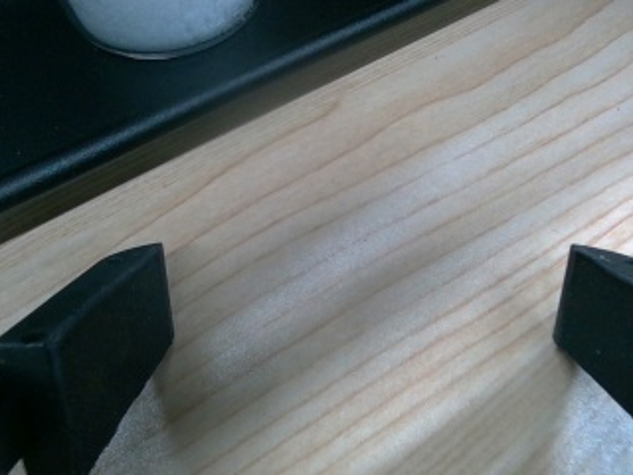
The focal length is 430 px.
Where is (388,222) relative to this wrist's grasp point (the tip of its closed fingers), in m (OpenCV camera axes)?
(0.011, -0.012, 0.011)

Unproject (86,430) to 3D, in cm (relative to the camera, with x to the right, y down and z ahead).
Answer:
(-3.5, 2.9, 6.4)

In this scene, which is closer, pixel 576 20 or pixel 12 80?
pixel 12 80

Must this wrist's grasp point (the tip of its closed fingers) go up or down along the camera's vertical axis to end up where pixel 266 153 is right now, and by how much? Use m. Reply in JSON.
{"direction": "up", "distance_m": 0.034}

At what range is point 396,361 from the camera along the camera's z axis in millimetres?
110

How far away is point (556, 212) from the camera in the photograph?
0.126m

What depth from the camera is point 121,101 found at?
122 millimetres

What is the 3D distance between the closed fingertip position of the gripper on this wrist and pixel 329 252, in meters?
0.011

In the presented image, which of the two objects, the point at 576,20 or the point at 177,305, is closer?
the point at 177,305

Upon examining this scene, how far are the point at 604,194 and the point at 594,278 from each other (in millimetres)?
63

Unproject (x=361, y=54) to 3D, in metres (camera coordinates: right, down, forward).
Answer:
(0.015, -0.061, 0.143)

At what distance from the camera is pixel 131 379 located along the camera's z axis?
7.8cm

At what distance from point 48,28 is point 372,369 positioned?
141 mm

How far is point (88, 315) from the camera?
0.065m

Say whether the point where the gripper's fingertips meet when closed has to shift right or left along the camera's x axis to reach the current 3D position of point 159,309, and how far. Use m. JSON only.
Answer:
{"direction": "left", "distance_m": 0.042}

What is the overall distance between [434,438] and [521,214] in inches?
2.67

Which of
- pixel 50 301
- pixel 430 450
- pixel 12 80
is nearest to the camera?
pixel 50 301

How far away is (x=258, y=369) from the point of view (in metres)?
0.109

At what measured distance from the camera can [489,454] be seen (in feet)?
0.334

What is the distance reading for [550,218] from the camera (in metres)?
0.126

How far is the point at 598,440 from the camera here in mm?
103

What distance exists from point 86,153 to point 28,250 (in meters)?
0.035

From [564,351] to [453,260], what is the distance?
35mm

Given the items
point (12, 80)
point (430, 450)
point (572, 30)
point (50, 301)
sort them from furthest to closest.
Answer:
point (572, 30) → point (12, 80) → point (430, 450) → point (50, 301)

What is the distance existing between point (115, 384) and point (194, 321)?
0.138 feet

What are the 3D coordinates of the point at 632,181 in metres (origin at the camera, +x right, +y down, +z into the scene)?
(0.098, -0.017, 0.131)

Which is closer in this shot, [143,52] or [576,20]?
[143,52]
